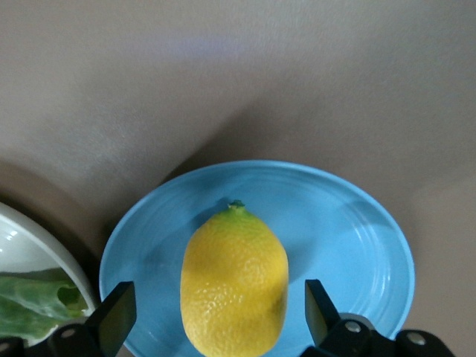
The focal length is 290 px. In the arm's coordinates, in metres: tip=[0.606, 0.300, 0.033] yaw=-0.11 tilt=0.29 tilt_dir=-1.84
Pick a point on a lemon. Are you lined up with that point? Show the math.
Lemon: pixel (233, 279)
Where the gripper would land: (220, 284)
Gap right in the picture: about 0.009 m
Gap up in the picture: about 0.020 m
Picture right, in the arm's axes = (cos(yaw), sin(yaw)) = (cos(-0.11), sin(-0.11)) = (0.994, -0.110)
Picture up, in the arm's axes = (-sin(yaw), cos(yaw)) = (0.110, 0.994)
Move = gap right * picture right + gap up * picture up = 0.009 * (0.994, -0.110) + 0.020 * (0.110, 0.994) = (0.011, 0.019) m
Target = tip + move = (0.606, 0.300) + (0.011, 0.019) = (0.617, 0.319) m
Length of the move = sqrt(0.011^2 + 0.019^2) = 0.022 m
Lined up (within 0.02 m)? 0.022 >= 0.02, so no
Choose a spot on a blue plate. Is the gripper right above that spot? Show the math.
Blue plate: pixel (341, 239)
Where the gripper would land: (220, 284)
Gap right in the picture: about 0.076 m
Gap up in the picture: about 0.008 m
Picture right, in the arm's axes = (cos(yaw), sin(yaw)) = (cos(-0.11), sin(-0.11)) = (0.994, -0.110)
Picture up, in the arm's axes = (-sin(yaw), cos(yaw)) = (0.110, 0.994)
Move = gap right * picture right + gap up * picture up = 0.076 * (0.994, -0.110) + 0.008 * (0.110, 0.994) = (0.076, 0.000) m
Target = tip + move = (0.606, 0.300) + (0.076, 0.000) = (0.682, 0.300) m
Length of the move = sqrt(0.076^2 + 0.000^2) = 0.076 m
Lined up (within 0.02 m)? 0.076 >= 0.02, so no
